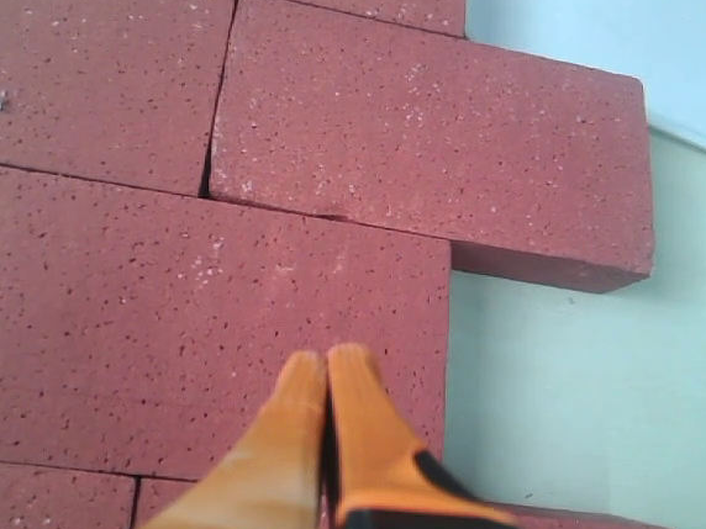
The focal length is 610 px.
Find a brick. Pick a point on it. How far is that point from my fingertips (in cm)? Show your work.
Where the fingertips would meet: pixel (331, 394), depth ≈ 12.0 cm
Brick: pixel (189, 322), depth ≈ 26.8 cm
Ahead = object depth − fingertip depth = 26.8 − 12.0 = 14.8 cm
Right of the fingertips ≈ -6.3 cm
Down from the fingertips ≈ 0.8 cm
Straight-line distance = √(ahead² + right² + down²) = √(14.8² + (-6.3)² + 0.8²) = 16.1 cm
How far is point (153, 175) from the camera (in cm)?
28.5
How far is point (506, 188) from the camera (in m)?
0.32
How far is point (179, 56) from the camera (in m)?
0.31
